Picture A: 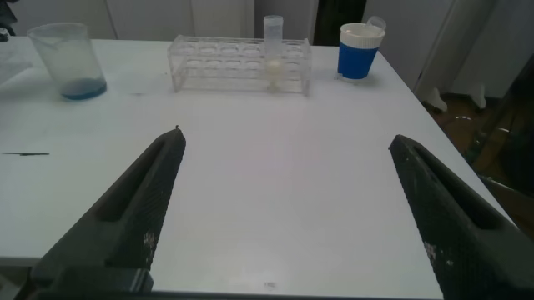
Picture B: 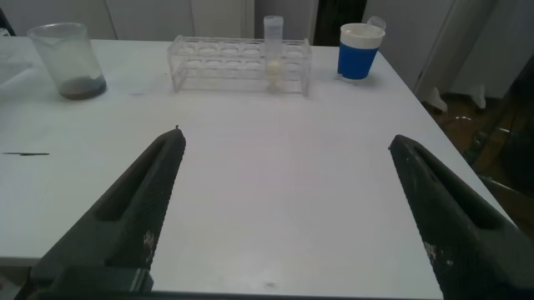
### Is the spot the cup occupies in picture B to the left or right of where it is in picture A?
left

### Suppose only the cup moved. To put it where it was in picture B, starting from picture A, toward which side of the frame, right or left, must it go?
left

